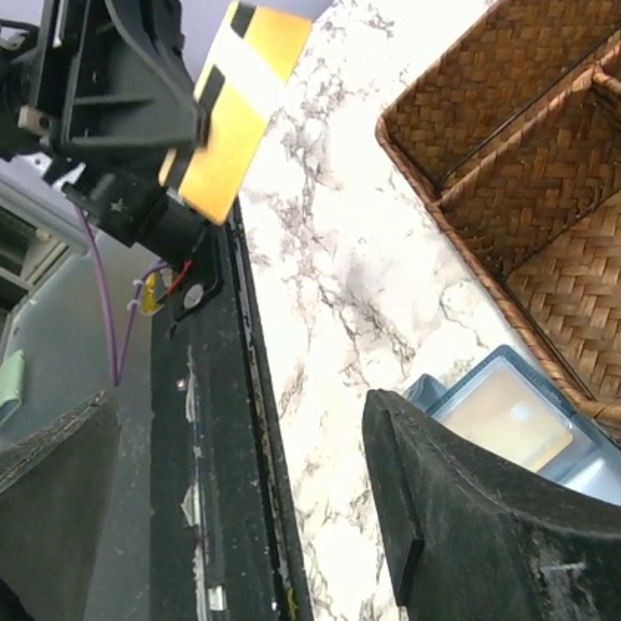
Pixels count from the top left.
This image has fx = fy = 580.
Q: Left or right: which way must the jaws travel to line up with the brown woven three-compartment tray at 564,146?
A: Horizontally, the brown woven three-compartment tray at 564,146 is offset from the gripper to the right.
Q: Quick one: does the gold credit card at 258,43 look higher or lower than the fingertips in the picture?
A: The gold credit card at 258,43 is higher in the picture.
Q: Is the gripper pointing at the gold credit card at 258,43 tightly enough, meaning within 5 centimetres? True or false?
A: True
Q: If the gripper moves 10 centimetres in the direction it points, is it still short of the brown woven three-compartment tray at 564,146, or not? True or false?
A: True
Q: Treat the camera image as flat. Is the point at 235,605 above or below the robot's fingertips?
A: The point at 235,605 appears below the robot's fingertips in the camera image.
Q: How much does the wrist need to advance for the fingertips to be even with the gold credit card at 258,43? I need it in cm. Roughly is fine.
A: To be level with the gold credit card at 258,43, the gripper must still advance 16 centimetres.
